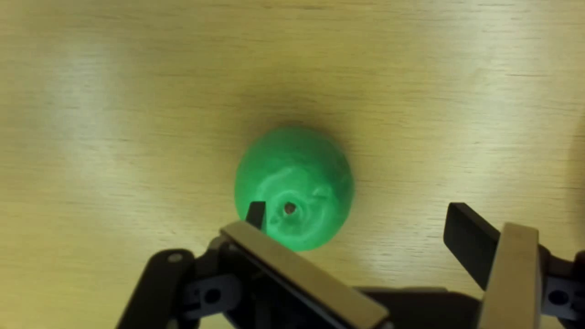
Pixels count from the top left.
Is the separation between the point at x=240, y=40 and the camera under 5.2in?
Nope.
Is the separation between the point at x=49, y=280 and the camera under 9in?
Nope.
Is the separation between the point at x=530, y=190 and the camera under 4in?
Nope.
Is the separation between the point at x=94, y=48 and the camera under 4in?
Nope.
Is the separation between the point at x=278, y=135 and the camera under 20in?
Yep.
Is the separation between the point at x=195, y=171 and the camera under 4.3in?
Nope.
